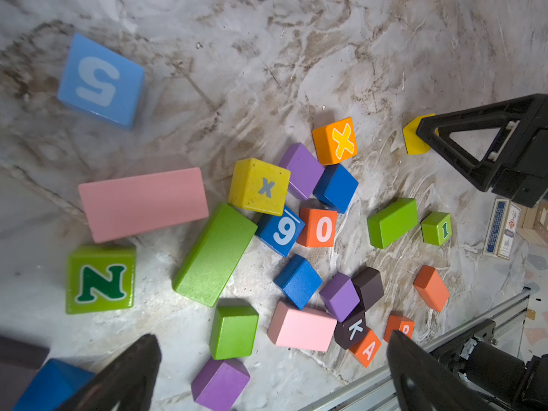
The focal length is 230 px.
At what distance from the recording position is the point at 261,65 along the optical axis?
6.62 inches

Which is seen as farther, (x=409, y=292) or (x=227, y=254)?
(x=409, y=292)

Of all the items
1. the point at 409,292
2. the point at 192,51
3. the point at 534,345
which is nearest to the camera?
the point at 192,51

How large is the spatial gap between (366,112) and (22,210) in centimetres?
25.4

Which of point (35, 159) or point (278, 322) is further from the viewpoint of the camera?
point (278, 322)

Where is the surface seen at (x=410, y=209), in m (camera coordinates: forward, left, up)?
(0.245, -0.144, -0.005)

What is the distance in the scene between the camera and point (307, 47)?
0.185 meters

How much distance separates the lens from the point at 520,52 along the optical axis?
36.4 cm

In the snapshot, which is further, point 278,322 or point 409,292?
point 409,292

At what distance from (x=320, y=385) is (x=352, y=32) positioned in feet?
1.031

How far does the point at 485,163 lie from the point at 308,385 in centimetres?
24.3

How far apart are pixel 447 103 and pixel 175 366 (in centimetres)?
38.0

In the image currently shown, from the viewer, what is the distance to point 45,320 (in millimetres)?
124

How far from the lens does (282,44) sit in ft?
0.572

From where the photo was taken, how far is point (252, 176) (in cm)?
14.0

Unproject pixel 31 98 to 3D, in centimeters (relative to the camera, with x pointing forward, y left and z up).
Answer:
(11.4, 11.9, 4.9)

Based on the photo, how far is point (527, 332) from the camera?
1.768ft

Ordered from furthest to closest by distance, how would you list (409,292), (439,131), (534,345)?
1. (534,345)
2. (409,292)
3. (439,131)

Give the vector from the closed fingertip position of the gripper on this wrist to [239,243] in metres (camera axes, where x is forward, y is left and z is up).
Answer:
(0.062, 0.023, 0.029)

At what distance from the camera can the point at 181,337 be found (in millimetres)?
160

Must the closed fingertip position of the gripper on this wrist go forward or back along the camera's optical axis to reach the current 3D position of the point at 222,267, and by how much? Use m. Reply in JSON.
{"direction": "forward", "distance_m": 0.059}

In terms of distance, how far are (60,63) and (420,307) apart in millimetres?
408

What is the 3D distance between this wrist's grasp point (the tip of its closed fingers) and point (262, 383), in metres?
0.138

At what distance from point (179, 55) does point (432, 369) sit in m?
0.185

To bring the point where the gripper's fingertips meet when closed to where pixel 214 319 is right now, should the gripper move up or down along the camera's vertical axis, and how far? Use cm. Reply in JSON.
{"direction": "down", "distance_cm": 2.5}

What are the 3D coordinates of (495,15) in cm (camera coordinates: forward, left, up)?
(31.5, -29.4, 23.7)

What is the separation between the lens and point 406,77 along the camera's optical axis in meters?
0.244
